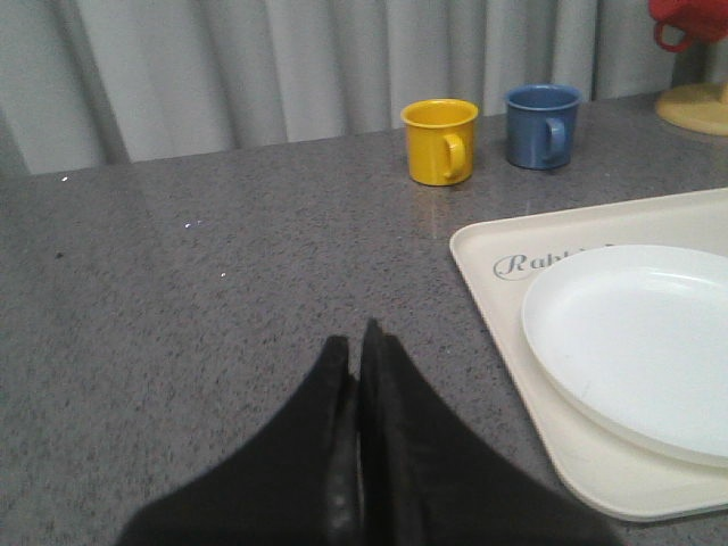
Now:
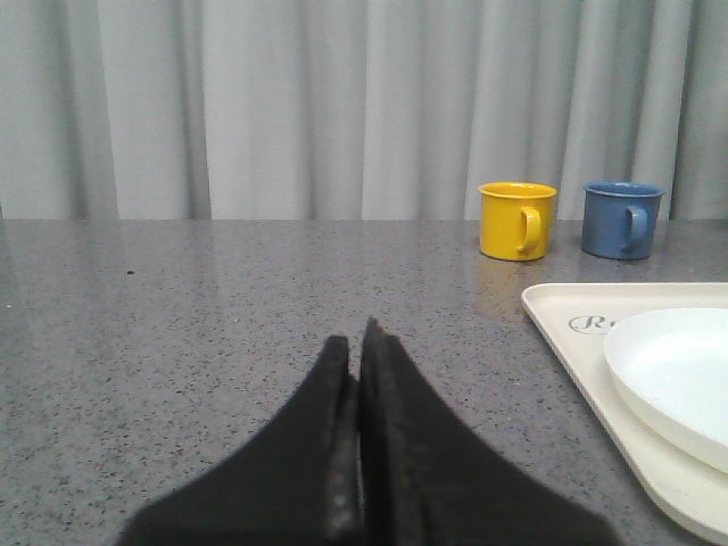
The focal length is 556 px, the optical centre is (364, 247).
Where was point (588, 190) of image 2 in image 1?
[509, 103]
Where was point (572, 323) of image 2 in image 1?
[497, 268]
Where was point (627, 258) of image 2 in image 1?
[549, 168]
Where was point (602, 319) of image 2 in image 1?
[523, 258]
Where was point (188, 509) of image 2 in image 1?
on the gripper
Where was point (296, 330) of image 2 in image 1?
[240, 315]
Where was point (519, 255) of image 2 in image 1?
[447, 181]
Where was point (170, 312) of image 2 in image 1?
[111, 307]
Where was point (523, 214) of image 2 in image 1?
[447, 143]
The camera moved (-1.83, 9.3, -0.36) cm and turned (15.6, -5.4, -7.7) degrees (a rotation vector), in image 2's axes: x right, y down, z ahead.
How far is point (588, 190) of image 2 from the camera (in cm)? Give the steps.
Same point in image 1: (509, 103)
Lens distortion: small
With the camera's turn undone = (509, 103) rotated by (-15.6, 5.4, 7.7) degrees = (570, 279)
Parallax in y = 279 - 190 = 89 px
Pixels from centre = 279 - 247 = 32 px
Depth = (focal length × move down - pixels from centre × move ahead) / parallax = (556 × 9.3 - 32 × (-0.36)) / 89 = (5170.8 - (-11.52)) / 89 = 5182.32 / 89 = 58.2 cm
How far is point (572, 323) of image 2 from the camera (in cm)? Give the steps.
Same point in image 1: (497, 268)
Lens distortion: small
With the camera's turn undone = (497, 268) rotated by (-15.6, 5.4, 7.7) degrees = (548, 451)
Parallax in y = 451 - 323 = 128 px
Pixels from centre = 451 - 247 = 204 px
Depth = (focal length × move down - pixels from centre × move ahead) / parallax = (556 × 9.3 - 204 × (-0.36)) / 128 = (5170.8 - (-73.44)) / 128 = 5244.24 / 128 = 41.0 cm
